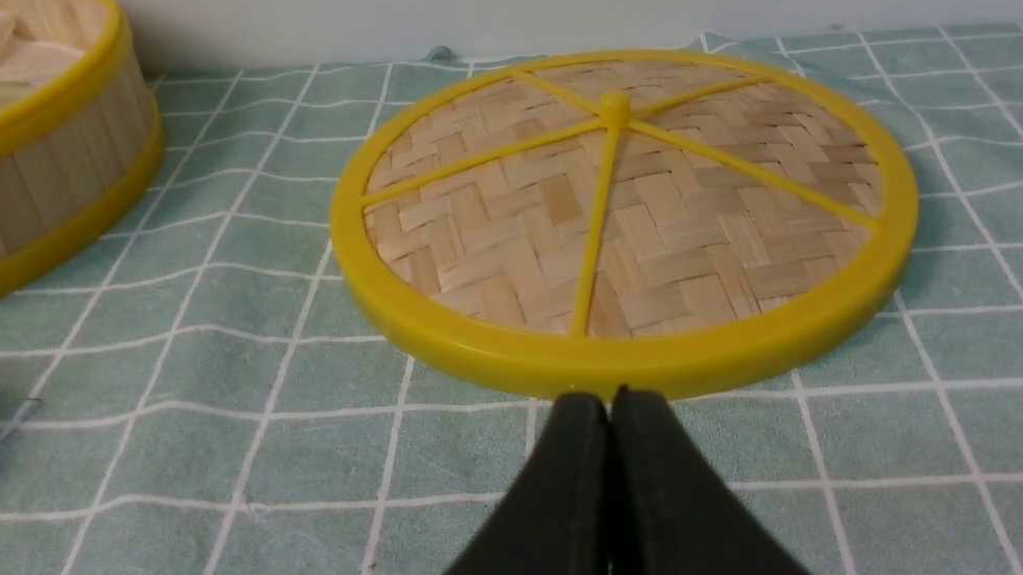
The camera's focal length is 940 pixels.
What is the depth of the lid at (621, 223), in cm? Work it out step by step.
True size ≈ 23.9 cm
Edge pixels: (332, 222), (916, 226)
Size in the image = √((916 − 332)² + (226 − 222)²) = 584 px
Depth = focal length × true size ÷ size in the image = 940 × 23.9 ÷ 584 = 38.5 cm
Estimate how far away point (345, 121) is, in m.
0.507
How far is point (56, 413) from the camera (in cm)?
34.4
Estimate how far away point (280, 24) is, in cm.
55.8
